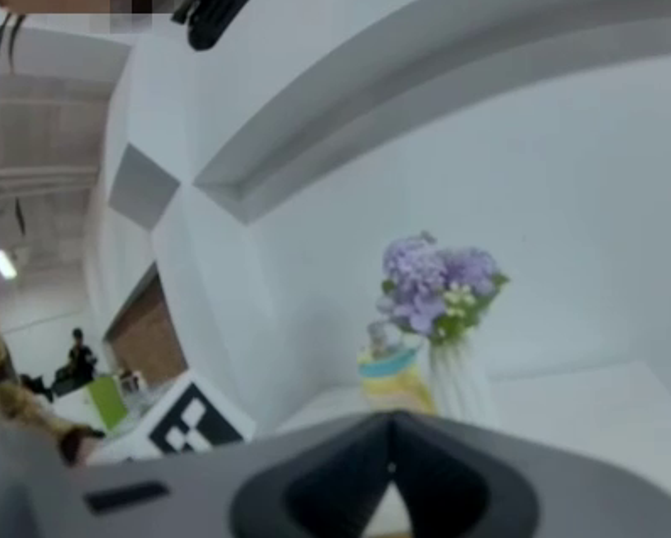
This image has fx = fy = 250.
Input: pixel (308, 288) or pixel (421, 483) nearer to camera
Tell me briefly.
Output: Going with pixel (421, 483).
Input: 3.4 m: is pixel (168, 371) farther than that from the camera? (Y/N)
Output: N
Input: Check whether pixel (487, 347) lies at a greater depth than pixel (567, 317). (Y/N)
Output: Y
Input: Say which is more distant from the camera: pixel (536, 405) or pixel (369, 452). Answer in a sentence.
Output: Pixel (536, 405) is further.
